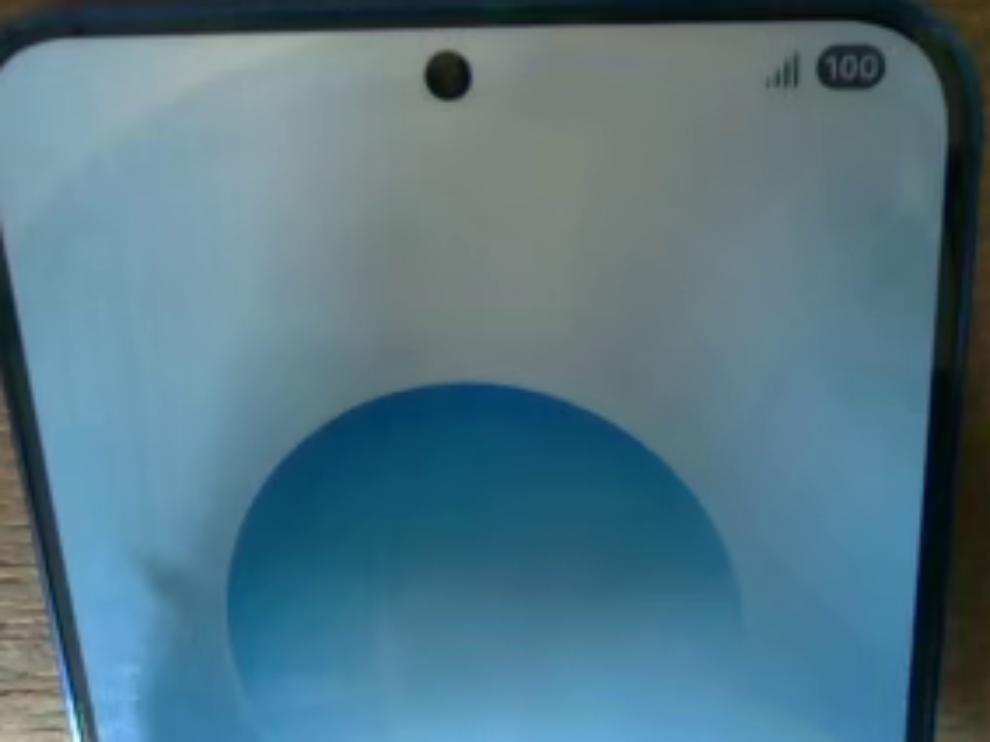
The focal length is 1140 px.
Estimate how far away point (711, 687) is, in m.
0.096
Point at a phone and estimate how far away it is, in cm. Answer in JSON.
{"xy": [477, 278], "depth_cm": 8.5}
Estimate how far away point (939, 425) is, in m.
0.088
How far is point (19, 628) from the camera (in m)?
0.108
